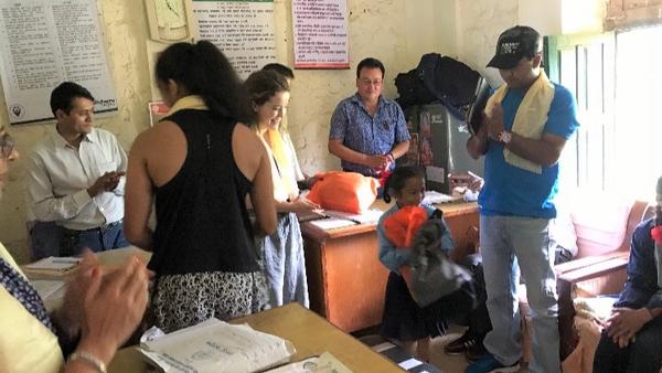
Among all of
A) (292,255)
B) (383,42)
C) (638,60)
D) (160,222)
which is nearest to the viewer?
(160,222)

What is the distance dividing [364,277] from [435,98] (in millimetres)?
1305

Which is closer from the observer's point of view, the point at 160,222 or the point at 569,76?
the point at 160,222

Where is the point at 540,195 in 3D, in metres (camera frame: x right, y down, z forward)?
(0.88, 0.04, 2.46)

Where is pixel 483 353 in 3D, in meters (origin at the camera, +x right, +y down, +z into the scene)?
(0.76, 0.83, 2.92)

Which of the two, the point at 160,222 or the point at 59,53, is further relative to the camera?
the point at 59,53

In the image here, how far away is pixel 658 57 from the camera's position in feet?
10.1

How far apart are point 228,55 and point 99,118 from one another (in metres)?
0.85

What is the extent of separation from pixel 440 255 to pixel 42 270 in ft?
4.98

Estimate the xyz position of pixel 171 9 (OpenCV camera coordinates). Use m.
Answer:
(-0.93, -1.03, 3.41)

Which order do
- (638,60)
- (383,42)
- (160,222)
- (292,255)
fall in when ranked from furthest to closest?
1. (383,42)
2. (638,60)
3. (292,255)
4. (160,222)

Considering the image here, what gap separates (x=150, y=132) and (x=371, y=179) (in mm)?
1629

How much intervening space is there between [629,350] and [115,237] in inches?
88.7

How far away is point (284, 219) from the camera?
2621 millimetres

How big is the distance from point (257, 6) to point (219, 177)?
2233 millimetres

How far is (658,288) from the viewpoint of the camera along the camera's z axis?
7.23ft

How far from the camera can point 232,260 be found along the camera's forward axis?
1.79 m

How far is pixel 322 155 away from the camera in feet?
13.1

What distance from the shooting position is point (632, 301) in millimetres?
2229

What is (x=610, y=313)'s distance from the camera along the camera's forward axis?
91.2 inches

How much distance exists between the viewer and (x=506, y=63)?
2443mm

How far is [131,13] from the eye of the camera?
335cm

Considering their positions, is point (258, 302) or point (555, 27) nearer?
point (258, 302)
